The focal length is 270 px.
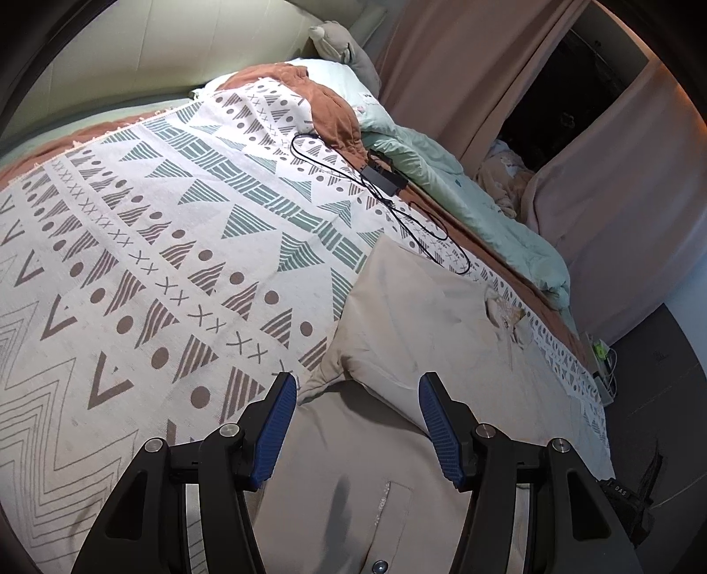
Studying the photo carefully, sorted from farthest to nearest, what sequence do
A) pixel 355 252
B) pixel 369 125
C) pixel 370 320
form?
pixel 369 125 → pixel 355 252 → pixel 370 320

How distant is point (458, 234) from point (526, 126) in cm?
128.5

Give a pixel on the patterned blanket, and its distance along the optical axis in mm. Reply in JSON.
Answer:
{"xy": [146, 247], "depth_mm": 207}

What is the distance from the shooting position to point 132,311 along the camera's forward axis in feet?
0.542

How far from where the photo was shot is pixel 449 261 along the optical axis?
0.552 meters

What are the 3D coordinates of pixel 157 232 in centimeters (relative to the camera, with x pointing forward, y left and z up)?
(22.4, 20.8, 7.9)

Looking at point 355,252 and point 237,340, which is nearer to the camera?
point 237,340

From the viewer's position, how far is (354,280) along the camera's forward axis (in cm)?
35.5

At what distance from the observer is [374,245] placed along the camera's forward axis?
1.428 feet

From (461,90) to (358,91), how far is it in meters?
0.690

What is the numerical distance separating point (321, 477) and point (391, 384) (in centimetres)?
11.4

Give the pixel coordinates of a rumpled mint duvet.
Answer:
[477, 211]

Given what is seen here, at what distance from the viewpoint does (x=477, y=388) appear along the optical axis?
340mm

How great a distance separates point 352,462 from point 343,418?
0.038m

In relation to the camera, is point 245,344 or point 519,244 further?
point 519,244

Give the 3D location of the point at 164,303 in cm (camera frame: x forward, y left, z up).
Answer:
(18.7, 15.9, 0.3)

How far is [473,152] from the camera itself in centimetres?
111.5

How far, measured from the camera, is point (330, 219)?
39.4cm

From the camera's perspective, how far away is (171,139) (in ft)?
1.043
